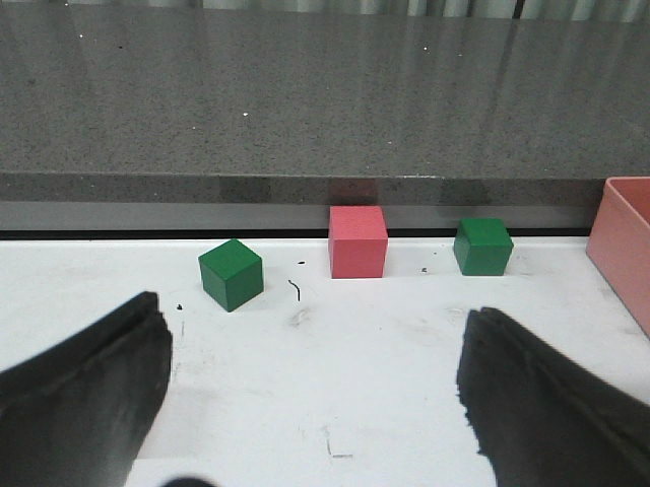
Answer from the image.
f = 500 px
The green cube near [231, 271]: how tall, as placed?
0.050 m
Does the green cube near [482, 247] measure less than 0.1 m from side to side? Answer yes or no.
Yes
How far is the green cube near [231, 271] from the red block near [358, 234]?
0.141 m
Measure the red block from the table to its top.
0.061 m
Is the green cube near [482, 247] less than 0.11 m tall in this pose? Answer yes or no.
Yes
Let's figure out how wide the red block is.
0.063 m
